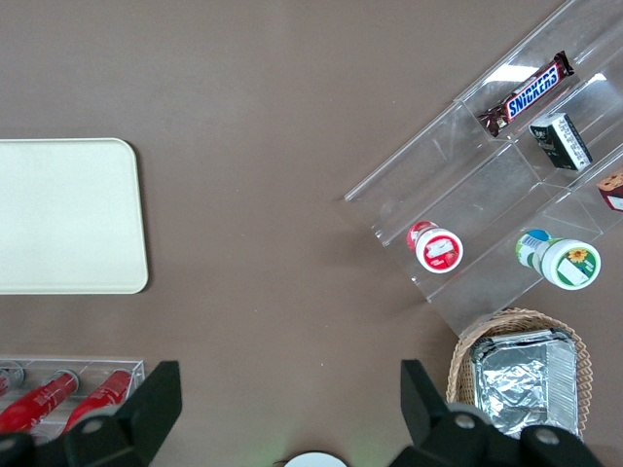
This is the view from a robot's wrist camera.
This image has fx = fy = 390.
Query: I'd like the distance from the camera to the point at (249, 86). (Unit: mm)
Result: 572 millimetres
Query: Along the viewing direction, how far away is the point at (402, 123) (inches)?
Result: 22.7 inches
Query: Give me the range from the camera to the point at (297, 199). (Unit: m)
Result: 0.606 metres
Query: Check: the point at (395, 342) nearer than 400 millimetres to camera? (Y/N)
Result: N
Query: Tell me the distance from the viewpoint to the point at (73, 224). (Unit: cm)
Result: 62.4 centimetres
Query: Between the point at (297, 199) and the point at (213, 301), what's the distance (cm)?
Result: 22.2 centimetres
